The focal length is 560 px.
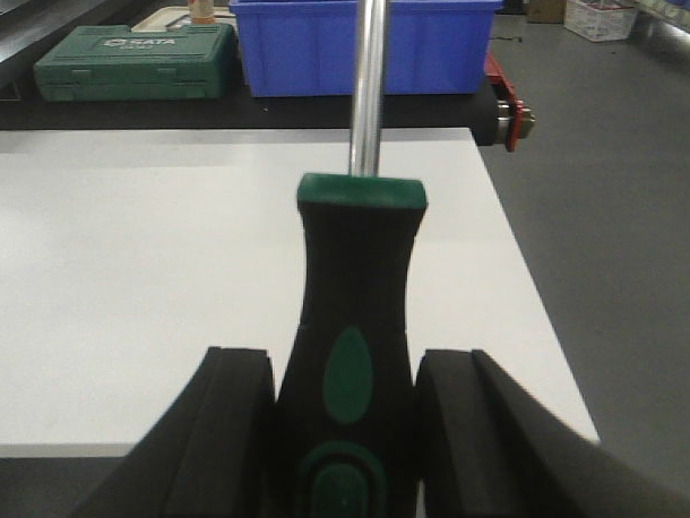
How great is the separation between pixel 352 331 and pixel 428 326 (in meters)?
0.53

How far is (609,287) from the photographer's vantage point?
181.1 centimetres

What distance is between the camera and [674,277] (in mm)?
1847

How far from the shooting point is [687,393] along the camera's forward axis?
58.09 inches

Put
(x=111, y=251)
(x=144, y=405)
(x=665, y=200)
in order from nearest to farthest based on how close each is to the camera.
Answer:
(x=144, y=405) → (x=111, y=251) → (x=665, y=200)

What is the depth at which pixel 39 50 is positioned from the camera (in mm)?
1097

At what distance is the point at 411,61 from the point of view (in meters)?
1.02

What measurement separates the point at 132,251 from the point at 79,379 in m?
0.22

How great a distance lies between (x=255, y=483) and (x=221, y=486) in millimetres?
13

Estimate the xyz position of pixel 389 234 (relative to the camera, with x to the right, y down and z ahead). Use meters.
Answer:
(0.008, -0.005, 0.103)

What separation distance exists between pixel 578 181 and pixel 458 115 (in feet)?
5.02

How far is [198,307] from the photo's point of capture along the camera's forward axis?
65.5 cm

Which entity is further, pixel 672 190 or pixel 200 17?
pixel 672 190

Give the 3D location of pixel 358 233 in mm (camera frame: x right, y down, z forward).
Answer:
(2, -5, 102)

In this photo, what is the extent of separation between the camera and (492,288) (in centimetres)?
67.4

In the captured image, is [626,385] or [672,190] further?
[672,190]

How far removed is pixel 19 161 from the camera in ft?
3.16

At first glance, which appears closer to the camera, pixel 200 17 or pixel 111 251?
pixel 111 251

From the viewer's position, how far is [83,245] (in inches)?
29.88

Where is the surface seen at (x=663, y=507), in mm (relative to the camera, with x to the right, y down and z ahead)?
(36, 28, 65)

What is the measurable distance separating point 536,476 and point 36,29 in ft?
5.41

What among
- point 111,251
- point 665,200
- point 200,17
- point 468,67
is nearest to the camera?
point 111,251

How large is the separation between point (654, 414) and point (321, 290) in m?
1.58
